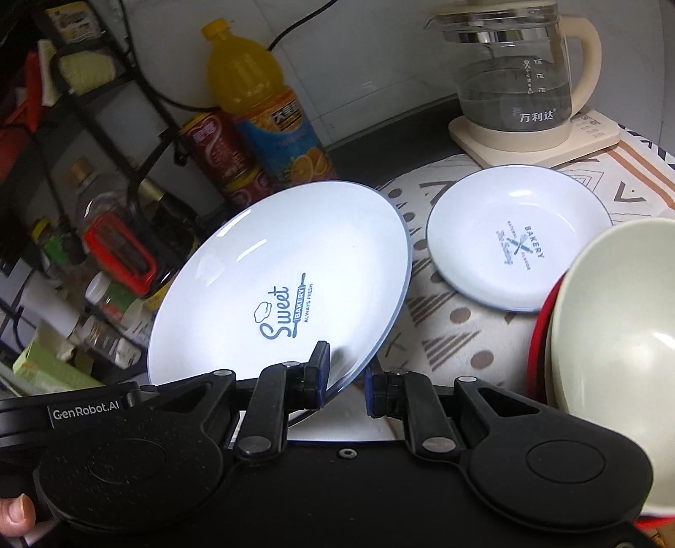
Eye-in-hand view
[INFO] which farther the red bowl near (538, 329) or the smaller white plate near (519, 240): The smaller white plate.
[INFO] farther object (the spot at pixel (134, 376) | the patterned cloth near (443, 329)): The spot at pixel (134, 376).
[INFO] distance from the patterned cloth near (443, 329) to the red bowl near (538, 329): 4.4 inches.
[INFO] farthest of the spot at pixel (506, 285) and the red can near (215, 143): The red can near (215, 143).
[INFO] estimated depth of the pale green bowl near (612, 329): 6.0 inches.
[INFO] depth to the orange drink bottle near (253, 93): 11.3 inches.
